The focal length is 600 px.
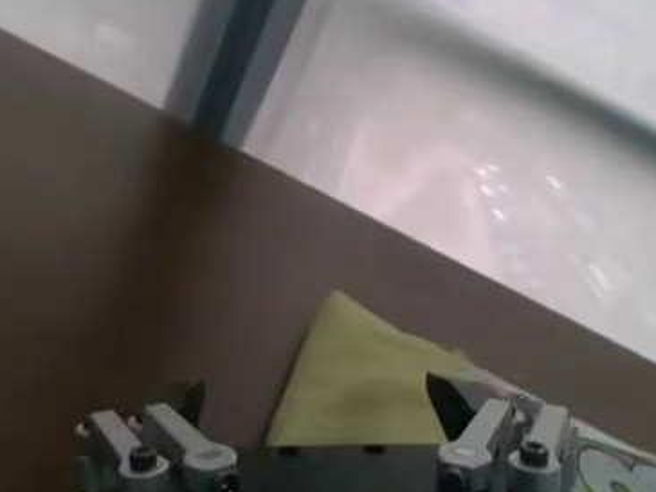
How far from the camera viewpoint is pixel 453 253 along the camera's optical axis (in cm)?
71.8

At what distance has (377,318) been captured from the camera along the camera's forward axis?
36.8 centimetres

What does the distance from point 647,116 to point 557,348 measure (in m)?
0.316

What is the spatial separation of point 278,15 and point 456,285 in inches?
13.46

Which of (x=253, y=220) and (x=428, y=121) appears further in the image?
(x=428, y=121)

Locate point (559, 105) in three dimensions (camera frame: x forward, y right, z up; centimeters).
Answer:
(64.2, 24.3, 14.8)

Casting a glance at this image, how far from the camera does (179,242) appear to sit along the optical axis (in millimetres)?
349

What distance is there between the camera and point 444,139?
2.191ft

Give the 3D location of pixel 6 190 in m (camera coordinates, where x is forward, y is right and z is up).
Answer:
(0.316, -0.178, 0.031)

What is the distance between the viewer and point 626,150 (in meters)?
0.650

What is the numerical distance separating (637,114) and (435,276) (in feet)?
1.078

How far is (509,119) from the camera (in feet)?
2.144

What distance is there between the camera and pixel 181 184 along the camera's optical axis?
41.6 cm

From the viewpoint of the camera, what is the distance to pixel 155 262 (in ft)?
1.055

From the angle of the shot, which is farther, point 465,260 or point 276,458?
point 465,260

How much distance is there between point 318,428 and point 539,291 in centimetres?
51.5

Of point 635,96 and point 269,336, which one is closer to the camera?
point 269,336
